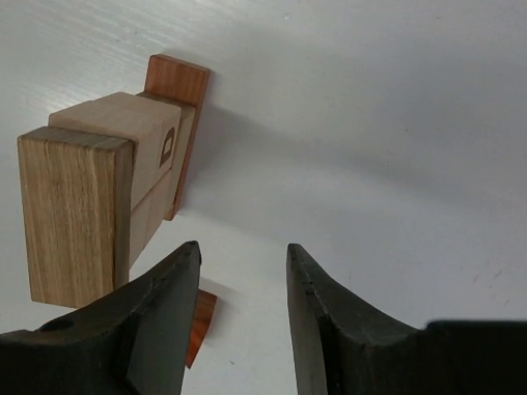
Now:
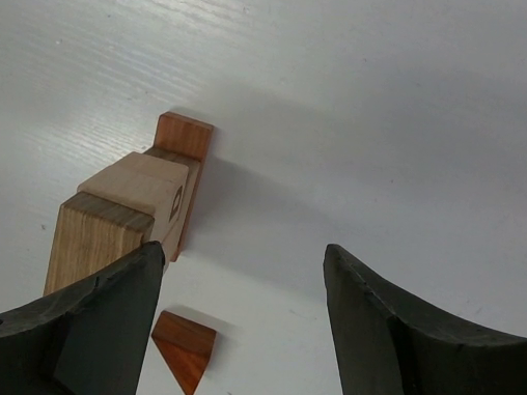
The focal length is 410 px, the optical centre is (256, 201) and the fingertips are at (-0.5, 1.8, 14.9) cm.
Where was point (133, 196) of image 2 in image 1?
[113, 127]
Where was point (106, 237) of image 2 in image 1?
[76, 166]
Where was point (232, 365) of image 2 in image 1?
[234, 332]
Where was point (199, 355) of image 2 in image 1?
[199, 321]
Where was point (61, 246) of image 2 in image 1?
[30, 187]
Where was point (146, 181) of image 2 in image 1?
[131, 116]
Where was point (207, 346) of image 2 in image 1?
[207, 312]
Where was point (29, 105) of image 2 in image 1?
[8, 49]
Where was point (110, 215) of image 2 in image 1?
[77, 140]
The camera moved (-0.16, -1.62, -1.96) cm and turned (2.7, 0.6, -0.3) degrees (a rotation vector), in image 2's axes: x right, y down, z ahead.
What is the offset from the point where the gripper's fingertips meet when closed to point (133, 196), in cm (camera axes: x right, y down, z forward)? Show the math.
In image 1: (113, 127)
Lens distortion: small
With the camera's turn undone = (113, 127) rotated by (-2.7, -0.6, 0.3) degrees = (110, 146)
Shift in y = 146 - 196 = -50 px
Pixels from centre = 146 - 201 = -55 px
Depth = (focal length * move down - pixels from centre * move ahead) / shift = (410 * (-1.62) - (-55) * (-1.96)) / (-50) = (-664.2 - 107.8) / (-50) = -772 / (-50) = 15.4 cm
Right of the camera = (x - centre x) * depth / focal length = (133 - 256) * 15.4 / 410 = -4.6 cm
Down from the camera = (y - centre y) * depth / focal length = (196 - 201) * 15.4 / 410 = -0.2 cm
Offset = (right, down, depth) - fingertips = (-4.6, -0.2, 15.4) - (-0.5, 1.8, 14.9) = (-4.1, -2.0, 0.5) cm
Between the fingers? no
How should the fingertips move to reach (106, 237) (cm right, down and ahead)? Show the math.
In image 1: (76, 166)
Lens distortion: small
With the camera's turn undone = (76, 166) rotated by (-2.7, -0.6, 0.3) degrees = (72, 184)
Shift in y = 184 - 237 = -53 px
Pixels from centre = 184 - 201 = -17 px
Depth = (focal length * move down - pixels from centre * move ahead) / shift = (410 * (-1.62) - (-17) * (-1.96)) / (-53) = (-664.2 - 33.32) / (-53) = -697.52 / (-53) = 13.2 cm
Right of the camera = (x - centre x) * depth / focal length = (106 - 256) * 13.2 / 410 = -4.8 cm
Down from the camera = (y - centre y) * depth / focal length = (237 - 201) * 13.2 / 410 = 1.2 cm
Offset = (right, down, depth) - fingertips = (-4.8, 1.2, 13.2) - (-0.5, 1.8, 14.9) = (-4.3, -0.6, -1.7) cm
Between the fingers? maybe
